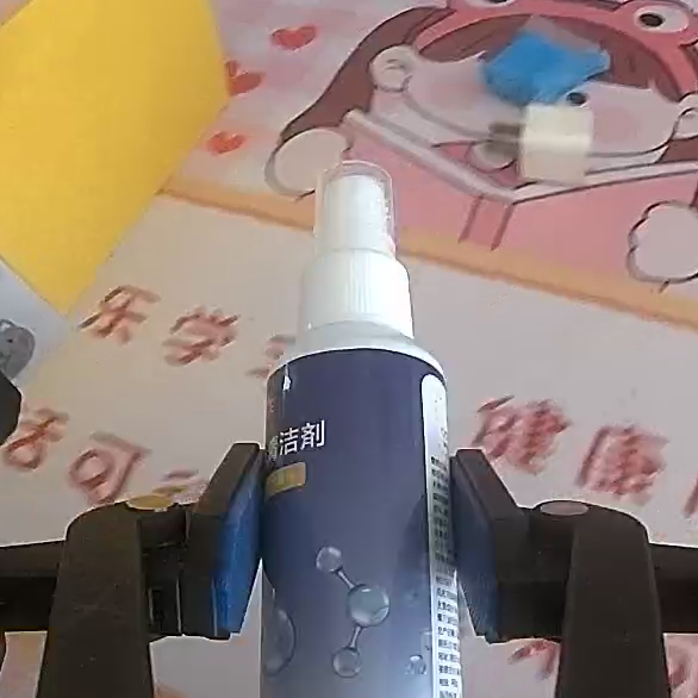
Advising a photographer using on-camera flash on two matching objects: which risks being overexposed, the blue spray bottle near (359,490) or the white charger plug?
The blue spray bottle

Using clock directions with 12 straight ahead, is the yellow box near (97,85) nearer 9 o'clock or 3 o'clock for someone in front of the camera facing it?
3 o'clock

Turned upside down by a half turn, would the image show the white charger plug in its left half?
Yes

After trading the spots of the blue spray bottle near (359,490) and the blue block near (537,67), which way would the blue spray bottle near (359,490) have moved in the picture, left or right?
Right

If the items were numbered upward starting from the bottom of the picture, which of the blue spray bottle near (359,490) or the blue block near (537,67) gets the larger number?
The blue block

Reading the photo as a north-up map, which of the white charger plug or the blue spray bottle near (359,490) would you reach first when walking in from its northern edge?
The white charger plug

